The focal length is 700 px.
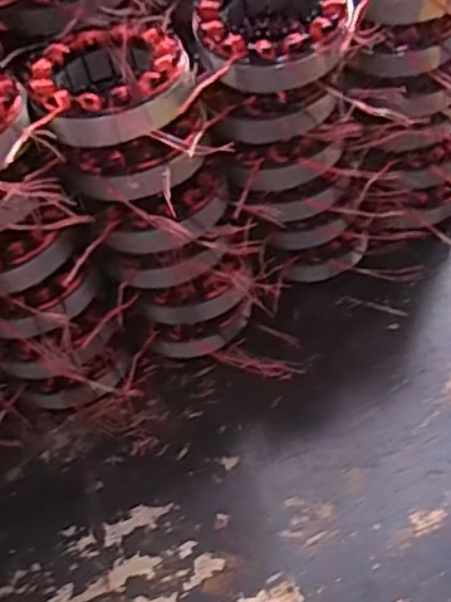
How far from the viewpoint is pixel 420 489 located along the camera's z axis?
0.41 m

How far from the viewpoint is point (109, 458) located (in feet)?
1.49

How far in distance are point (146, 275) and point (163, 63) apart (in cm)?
11.9

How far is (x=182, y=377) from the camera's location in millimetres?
492

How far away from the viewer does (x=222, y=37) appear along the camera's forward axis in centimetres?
41.2

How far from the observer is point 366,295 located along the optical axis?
519 mm

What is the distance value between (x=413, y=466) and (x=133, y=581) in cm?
18.5

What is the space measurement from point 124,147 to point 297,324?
0.576 feet

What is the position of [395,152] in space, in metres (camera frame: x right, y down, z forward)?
(0.124, -0.103, 0.526)

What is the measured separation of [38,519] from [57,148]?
0.22m

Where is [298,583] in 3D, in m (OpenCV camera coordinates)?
(0.042, 0.162, 0.381)

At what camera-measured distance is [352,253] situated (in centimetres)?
51.7

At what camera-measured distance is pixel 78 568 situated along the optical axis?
1.331 feet

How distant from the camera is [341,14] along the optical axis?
0.41 metres

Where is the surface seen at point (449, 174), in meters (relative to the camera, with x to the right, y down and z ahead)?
(0.160, -0.087, 0.514)

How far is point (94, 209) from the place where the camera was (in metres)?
0.43
